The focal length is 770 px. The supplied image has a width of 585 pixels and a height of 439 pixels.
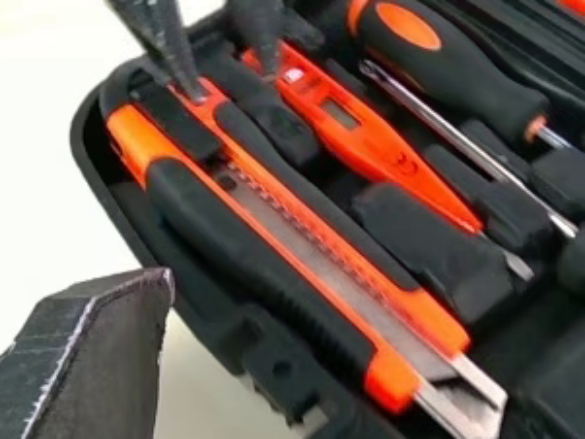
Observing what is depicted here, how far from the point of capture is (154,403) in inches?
3.80

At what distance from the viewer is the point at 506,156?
230mm

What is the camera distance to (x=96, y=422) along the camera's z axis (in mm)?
73

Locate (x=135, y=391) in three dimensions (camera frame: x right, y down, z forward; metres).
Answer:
(-0.018, 0.019, 0.087)

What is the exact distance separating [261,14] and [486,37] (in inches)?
2.97

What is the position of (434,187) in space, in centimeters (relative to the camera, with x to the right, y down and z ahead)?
(4.2, -0.9, 22.3)

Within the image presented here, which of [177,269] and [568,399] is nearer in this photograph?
[568,399]

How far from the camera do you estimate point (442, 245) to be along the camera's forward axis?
8.14 inches

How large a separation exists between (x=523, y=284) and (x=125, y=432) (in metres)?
0.15

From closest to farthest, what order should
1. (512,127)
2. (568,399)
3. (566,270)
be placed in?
1. (568,399)
2. (566,270)
3. (512,127)

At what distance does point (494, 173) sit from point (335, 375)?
0.265 feet

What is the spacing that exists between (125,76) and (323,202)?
0.268 ft

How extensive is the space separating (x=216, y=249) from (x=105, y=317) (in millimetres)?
131

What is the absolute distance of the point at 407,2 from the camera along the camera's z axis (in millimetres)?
265

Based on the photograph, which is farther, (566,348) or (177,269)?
(177,269)

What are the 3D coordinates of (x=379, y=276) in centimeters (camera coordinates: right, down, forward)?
(2.3, 1.5, 20.0)

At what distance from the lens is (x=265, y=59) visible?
254mm

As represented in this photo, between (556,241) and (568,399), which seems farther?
(556,241)

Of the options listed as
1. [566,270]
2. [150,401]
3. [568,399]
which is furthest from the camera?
[566,270]

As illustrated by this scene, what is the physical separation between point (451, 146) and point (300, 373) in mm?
95

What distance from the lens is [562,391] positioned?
6.96 inches

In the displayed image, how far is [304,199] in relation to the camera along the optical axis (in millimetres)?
217

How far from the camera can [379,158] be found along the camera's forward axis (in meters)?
0.23
